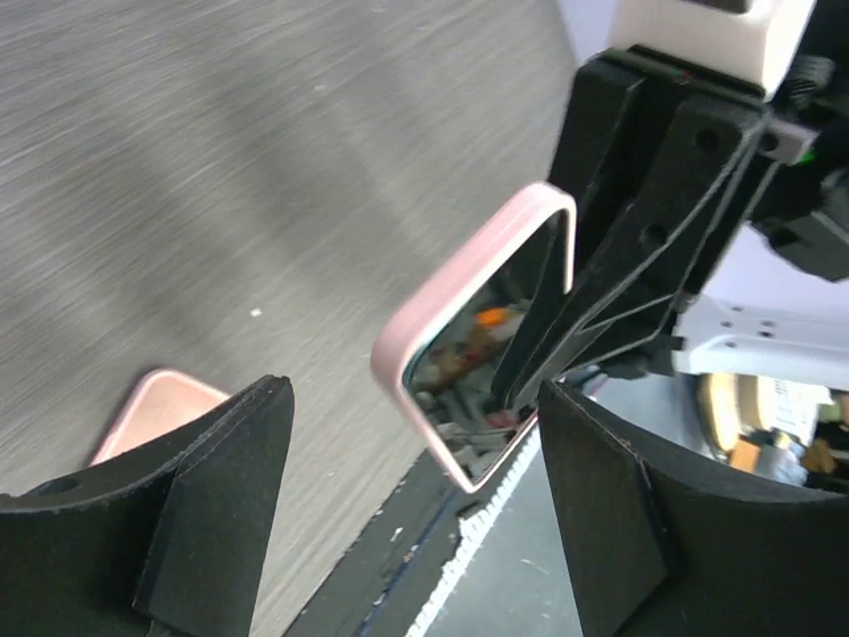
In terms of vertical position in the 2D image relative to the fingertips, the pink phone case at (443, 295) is further up.
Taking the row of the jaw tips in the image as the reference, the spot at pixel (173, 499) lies below it.
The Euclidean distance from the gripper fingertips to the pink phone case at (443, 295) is 1.3 in.
